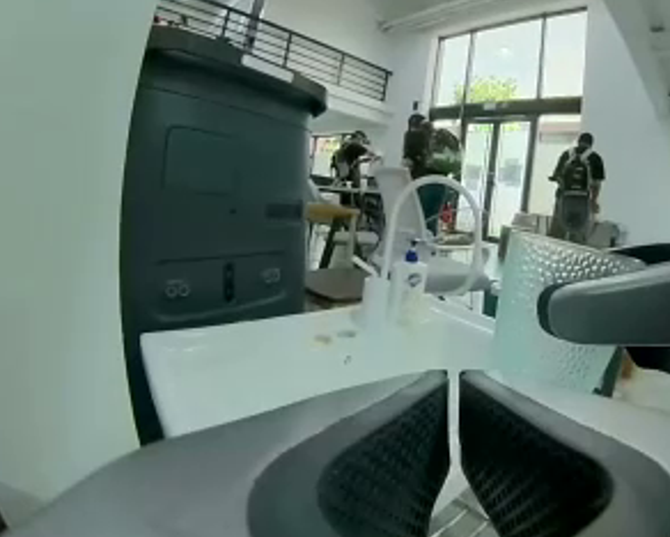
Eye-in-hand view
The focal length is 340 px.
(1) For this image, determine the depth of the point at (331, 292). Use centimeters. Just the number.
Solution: 120.0
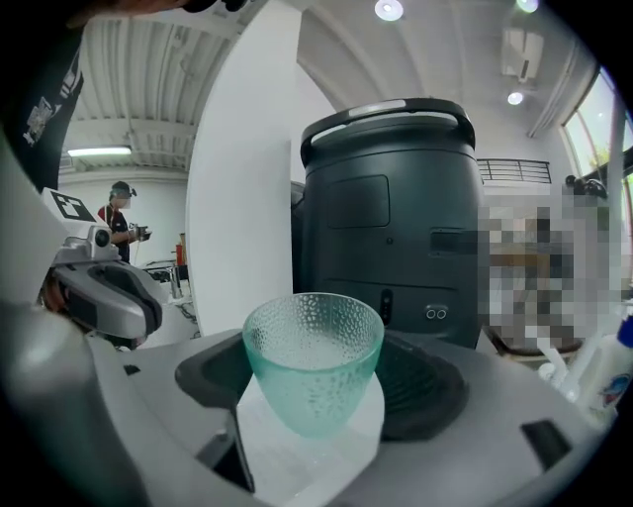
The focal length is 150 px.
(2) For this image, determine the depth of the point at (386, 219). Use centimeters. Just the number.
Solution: 30.8
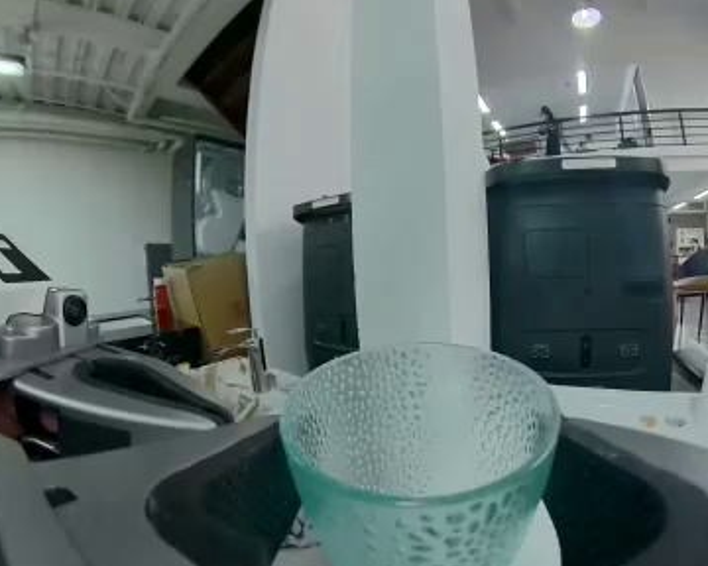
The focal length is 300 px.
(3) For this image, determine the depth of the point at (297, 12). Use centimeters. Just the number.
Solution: 122.0
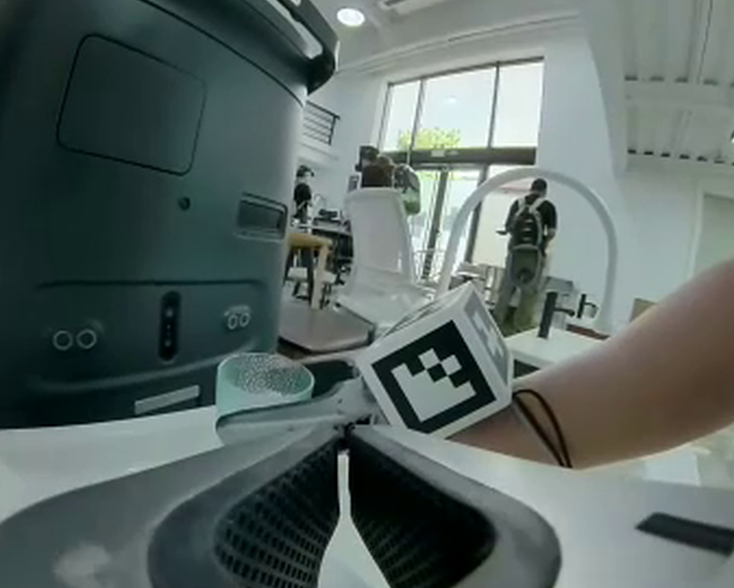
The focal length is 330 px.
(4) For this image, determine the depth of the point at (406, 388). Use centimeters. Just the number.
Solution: 17.9
